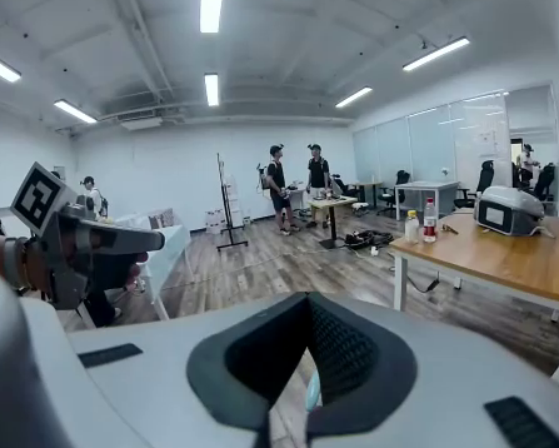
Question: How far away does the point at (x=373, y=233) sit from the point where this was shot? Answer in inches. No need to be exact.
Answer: I'd say 109 inches.

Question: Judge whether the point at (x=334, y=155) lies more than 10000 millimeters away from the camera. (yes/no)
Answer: No

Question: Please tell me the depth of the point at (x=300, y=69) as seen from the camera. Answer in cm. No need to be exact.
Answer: The depth is 370 centimeters.

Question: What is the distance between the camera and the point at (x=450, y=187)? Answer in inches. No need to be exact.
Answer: Close to 103 inches.

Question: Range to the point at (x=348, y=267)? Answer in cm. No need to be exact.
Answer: About 224 centimeters.

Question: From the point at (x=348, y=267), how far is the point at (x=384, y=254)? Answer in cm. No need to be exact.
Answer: About 58 centimeters.

